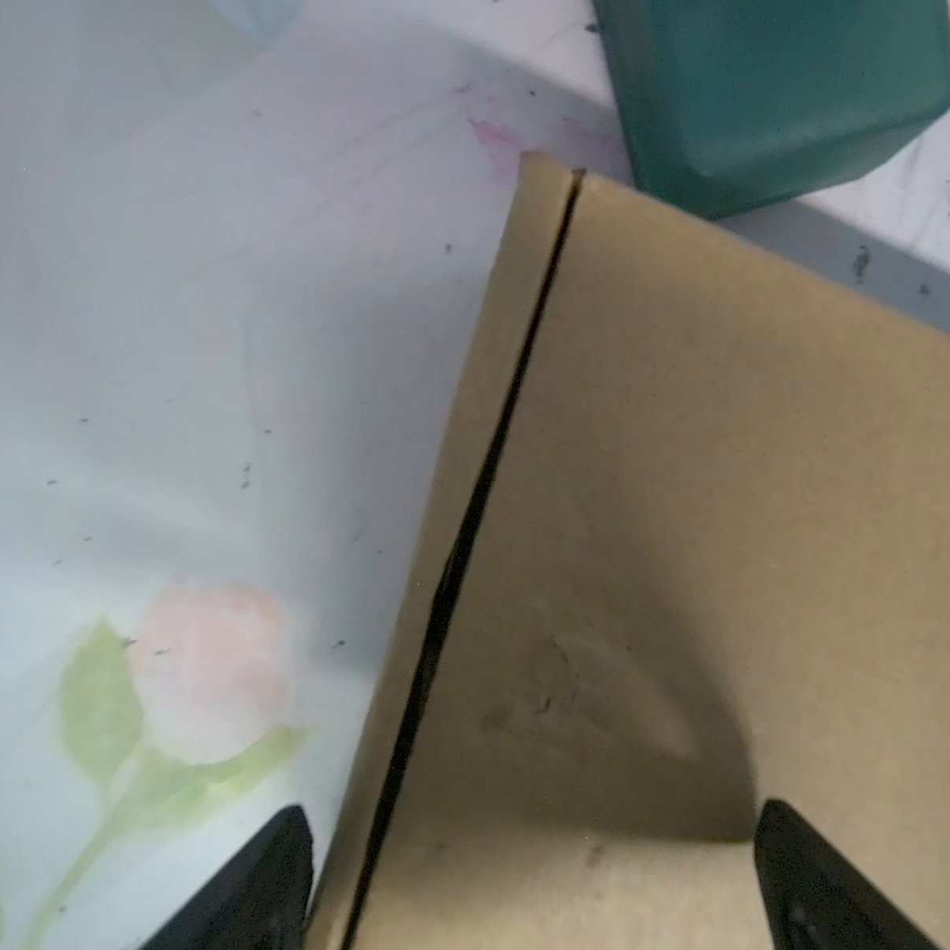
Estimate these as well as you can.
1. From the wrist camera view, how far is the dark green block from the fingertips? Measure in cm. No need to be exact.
15
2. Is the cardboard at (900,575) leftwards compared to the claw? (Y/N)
N.
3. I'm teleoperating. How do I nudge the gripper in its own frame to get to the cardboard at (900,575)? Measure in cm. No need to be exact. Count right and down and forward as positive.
[7, -3, 2]
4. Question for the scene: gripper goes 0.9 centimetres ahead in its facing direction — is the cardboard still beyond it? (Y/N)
Y.
